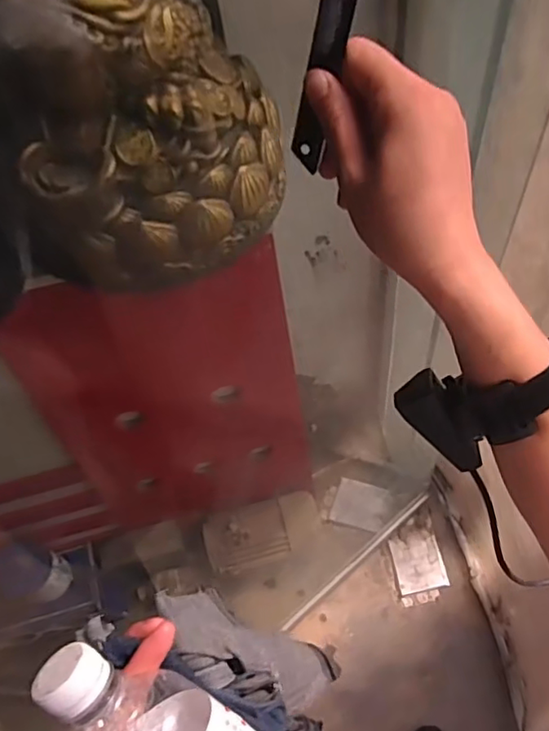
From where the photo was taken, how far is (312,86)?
1.121ft

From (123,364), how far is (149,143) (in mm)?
993

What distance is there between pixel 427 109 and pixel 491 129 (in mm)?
617

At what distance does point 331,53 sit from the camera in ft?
1.109

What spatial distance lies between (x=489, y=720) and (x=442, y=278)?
1.416 m

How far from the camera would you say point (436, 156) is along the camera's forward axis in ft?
1.018

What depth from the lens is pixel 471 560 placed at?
146.0 centimetres

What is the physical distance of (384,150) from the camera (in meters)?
0.317

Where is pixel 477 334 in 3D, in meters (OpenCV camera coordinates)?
(0.113, -0.013, 0.320)

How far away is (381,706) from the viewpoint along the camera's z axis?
1.325 m

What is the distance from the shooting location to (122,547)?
145.9 centimetres

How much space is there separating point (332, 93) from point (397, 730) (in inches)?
56.59

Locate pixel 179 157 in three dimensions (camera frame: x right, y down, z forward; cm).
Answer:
(-8.2, -18.7, 63.4)

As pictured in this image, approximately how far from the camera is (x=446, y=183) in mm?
314

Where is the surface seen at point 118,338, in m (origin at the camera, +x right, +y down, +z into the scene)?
(-0.360, -0.040, 1.552)

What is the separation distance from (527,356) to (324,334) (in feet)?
4.066

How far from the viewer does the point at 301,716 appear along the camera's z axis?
1.335m

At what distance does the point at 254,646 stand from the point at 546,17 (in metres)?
0.711
